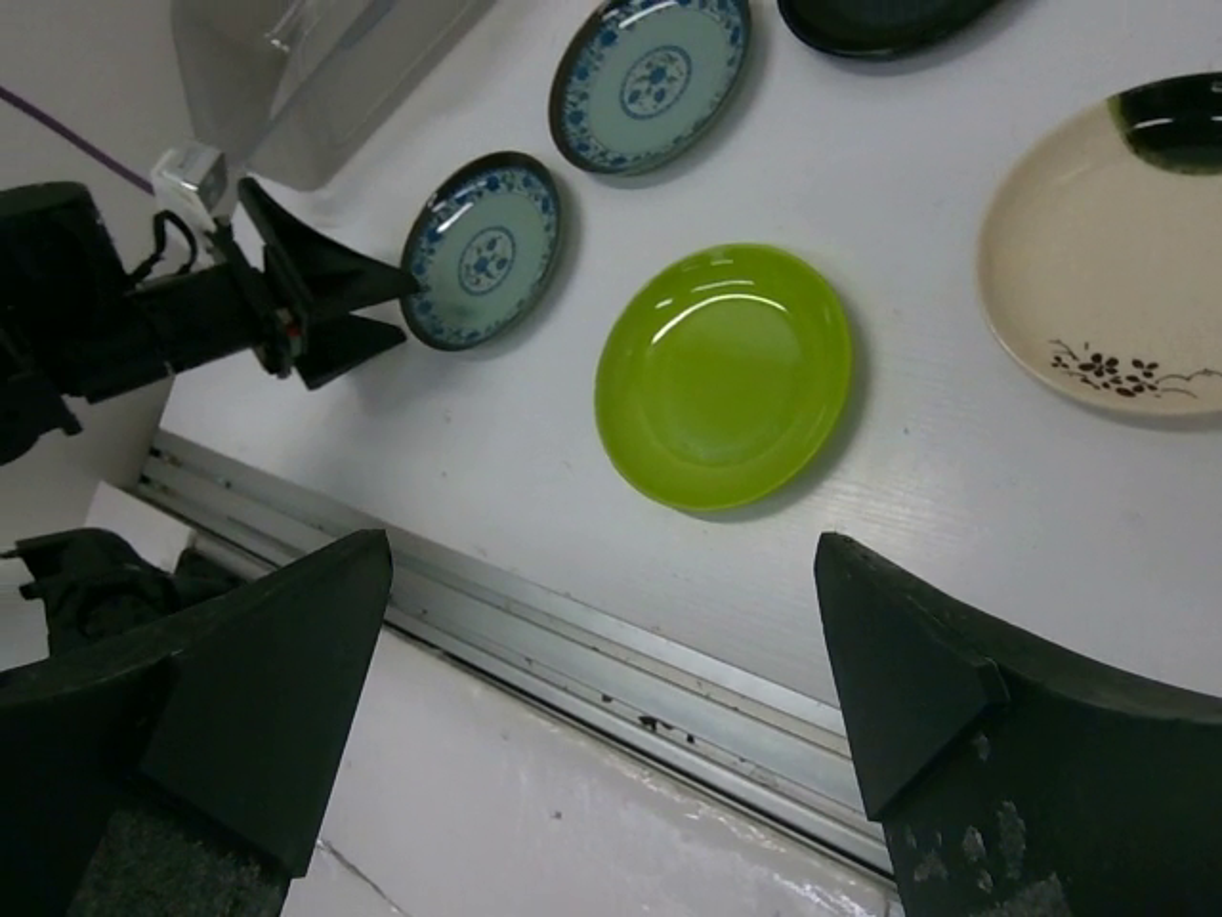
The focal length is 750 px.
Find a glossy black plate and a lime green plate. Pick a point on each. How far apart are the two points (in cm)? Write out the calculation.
Glossy black plate: pixel (881, 29), depth ≈ 40.9 cm
Lime green plate: pixel (728, 358), depth ≈ 41.8 cm
Gap in the image plane ≈ 19.9 cm
Depth gap = 41.8 − 40.9 = 0.9 cm
Straight-line distance = √(gap in the image plane² + depth gap²) = √(19.9² + 0.9²) = 19.9 cm
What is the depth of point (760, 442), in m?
0.40
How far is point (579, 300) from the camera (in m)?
0.49
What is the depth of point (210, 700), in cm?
8.7
